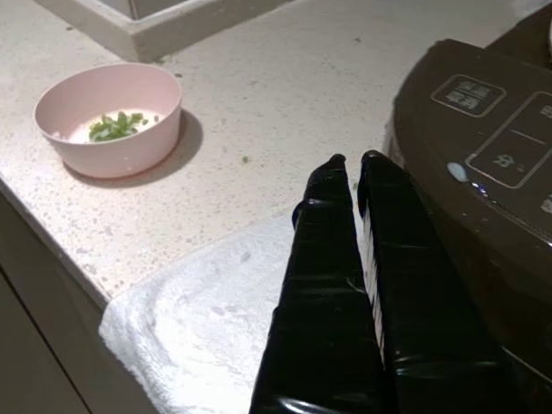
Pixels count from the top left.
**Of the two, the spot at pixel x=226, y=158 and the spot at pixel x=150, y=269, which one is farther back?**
spot at pixel x=226, y=158

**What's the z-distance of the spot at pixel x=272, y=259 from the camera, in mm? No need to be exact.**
408

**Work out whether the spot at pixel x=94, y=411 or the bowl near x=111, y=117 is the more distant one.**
spot at pixel x=94, y=411

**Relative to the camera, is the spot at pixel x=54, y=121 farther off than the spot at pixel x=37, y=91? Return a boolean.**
False

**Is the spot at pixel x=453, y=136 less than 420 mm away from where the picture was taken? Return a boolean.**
True

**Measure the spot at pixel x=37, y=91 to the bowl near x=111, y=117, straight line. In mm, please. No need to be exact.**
104

